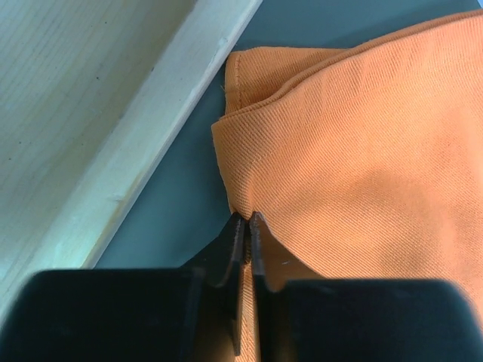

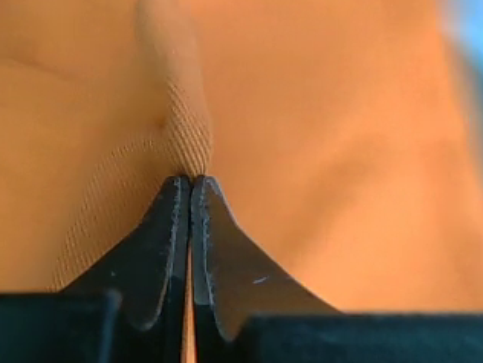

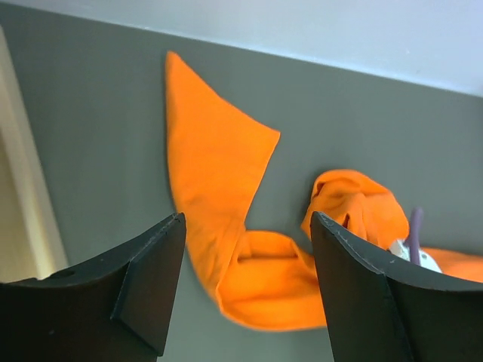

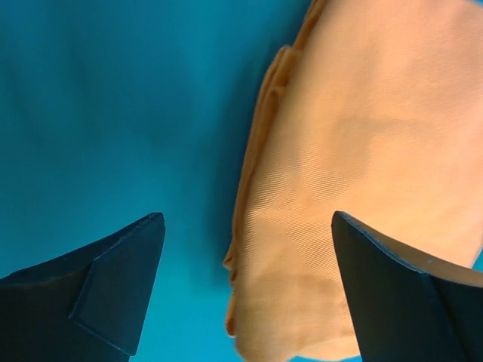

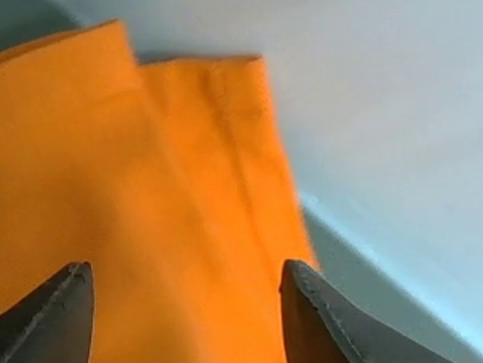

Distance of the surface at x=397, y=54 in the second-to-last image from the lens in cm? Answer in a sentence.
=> The camera is 20.5 centimeters from the surface at x=397, y=54 in the second-to-last image.
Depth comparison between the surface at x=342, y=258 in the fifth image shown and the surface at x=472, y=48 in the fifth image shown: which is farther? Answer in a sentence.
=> The surface at x=342, y=258 in the fifth image shown is further away.
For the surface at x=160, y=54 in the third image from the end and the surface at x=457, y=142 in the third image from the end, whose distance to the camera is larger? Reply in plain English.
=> Farther: the surface at x=457, y=142 in the third image from the end
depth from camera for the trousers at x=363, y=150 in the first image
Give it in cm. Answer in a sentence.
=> It's 16.8 centimeters away.
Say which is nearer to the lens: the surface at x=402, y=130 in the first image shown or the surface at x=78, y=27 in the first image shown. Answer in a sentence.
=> The surface at x=78, y=27 in the first image shown is closest.
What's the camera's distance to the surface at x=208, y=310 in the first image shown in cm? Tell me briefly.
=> Maybe 4.4 centimeters.
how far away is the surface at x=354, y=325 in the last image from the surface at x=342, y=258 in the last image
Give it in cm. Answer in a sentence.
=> My estimate is 17.9 centimeters.
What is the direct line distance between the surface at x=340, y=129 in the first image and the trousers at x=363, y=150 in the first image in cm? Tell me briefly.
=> Somewhere around 2.0 centimeters.
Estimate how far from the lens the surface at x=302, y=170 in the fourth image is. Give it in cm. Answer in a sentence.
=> The camera is 18.9 centimeters from the surface at x=302, y=170 in the fourth image.
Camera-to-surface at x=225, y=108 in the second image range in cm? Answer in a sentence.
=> It's 24.7 centimeters away.
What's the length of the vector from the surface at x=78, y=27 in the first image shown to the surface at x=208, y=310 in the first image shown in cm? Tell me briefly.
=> Estimated: 13.9 centimeters.
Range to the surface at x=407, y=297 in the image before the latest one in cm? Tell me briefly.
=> Close to 8.0 centimeters.
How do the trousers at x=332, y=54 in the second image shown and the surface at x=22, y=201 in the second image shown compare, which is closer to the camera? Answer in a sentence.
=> The surface at x=22, y=201 in the second image shown is in front.
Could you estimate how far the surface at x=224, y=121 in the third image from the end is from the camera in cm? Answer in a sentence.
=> It's roughly 46.3 centimeters from the lens.
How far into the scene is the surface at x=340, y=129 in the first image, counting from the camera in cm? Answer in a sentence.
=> The camera is 16.1 centimeters from the surface at x=340, y=129 in the first image.
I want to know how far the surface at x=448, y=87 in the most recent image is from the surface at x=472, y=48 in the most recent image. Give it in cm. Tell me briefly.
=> About 1.7 centimeters apart.
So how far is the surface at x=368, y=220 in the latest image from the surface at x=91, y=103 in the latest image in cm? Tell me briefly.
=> Somewhere around 13.1 centimeters.
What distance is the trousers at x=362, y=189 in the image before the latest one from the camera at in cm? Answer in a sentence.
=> It's 21.2 centimeters away.
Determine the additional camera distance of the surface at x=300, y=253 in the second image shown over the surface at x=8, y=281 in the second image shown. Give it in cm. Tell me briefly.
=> 4.2 centimeters farther.
